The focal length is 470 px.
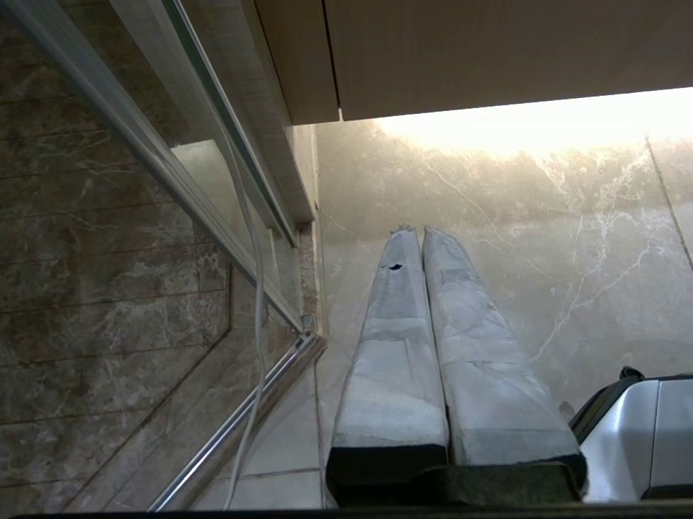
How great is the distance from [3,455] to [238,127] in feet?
1.842

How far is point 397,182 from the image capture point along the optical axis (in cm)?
78.7

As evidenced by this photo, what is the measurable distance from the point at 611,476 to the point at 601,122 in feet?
2.055

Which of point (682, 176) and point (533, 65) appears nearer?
point (533, 65)

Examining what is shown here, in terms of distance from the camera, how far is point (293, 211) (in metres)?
0.685

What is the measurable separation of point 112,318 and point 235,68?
454 millimetres

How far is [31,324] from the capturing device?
2.360 ft

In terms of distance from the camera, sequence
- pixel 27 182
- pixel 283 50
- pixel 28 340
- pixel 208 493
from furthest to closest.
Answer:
pixel 27 182 → pixel 28 340 → pixel 208 493 → pixel 283 50

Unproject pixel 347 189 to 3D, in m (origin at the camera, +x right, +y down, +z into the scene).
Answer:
(0.003, -0.116, 0.791)

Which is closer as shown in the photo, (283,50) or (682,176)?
(283,50)

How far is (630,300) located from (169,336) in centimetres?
68.5

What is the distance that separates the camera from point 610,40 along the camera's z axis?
0.484 m

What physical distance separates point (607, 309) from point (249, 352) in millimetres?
529

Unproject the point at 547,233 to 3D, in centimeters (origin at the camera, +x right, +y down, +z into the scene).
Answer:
(32.1, -4.1, 72.8)

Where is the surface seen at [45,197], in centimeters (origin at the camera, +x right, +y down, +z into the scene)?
(-49.0, -10.1, 80.3)

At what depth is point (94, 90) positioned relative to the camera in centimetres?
21.7

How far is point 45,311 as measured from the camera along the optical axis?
725 millimetres

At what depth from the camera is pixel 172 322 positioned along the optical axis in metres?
0.702

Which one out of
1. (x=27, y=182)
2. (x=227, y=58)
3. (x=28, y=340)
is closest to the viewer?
(x=227, y=58)

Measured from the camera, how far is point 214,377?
0.667 meters

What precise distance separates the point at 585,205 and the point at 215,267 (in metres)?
0.596

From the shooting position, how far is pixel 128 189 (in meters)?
0.795

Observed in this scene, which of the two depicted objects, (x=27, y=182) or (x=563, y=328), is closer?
(x=563, y=328)
